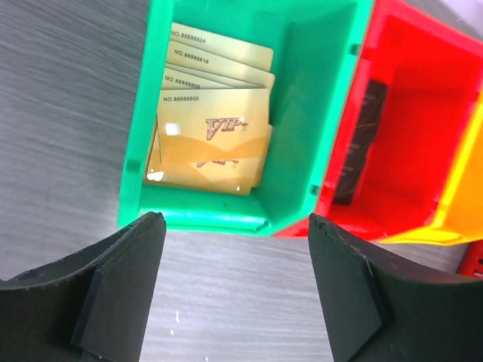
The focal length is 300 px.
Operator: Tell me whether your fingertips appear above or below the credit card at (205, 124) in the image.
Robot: below
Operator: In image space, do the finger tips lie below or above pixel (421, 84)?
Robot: below
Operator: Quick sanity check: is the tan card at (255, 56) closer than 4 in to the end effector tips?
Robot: no
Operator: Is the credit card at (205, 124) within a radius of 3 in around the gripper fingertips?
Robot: no
